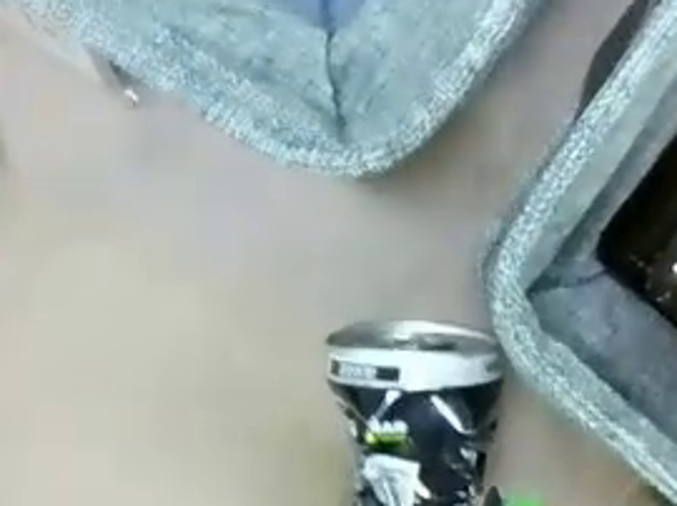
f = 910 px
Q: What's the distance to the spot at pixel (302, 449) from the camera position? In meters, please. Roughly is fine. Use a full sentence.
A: The spot at pixel (302, 449) lies at roughly 0.32m from the camera.
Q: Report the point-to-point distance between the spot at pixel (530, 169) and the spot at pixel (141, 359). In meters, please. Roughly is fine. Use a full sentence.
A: The spot at pixel (530, 169) and the spot at pixel (141, 359) are 0.15m apart.
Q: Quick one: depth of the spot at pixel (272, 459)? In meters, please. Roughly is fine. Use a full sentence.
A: The spot at pixel (272, 459) lies at roughly 0.32m from the camera.
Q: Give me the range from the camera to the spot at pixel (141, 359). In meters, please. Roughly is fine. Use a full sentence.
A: Along the camera's viewing axis, the spot at pixel (141, 359) is 0.32m out.
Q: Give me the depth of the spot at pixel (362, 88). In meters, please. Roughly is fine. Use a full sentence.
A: The distance from the camera to the spot at pixel (362, 88) comes out to 0.27m.
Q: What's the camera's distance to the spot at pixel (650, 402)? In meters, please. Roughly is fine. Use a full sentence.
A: Seen from the camera, the spot at pixel (650, 402) lies at a depth of 0.29m.
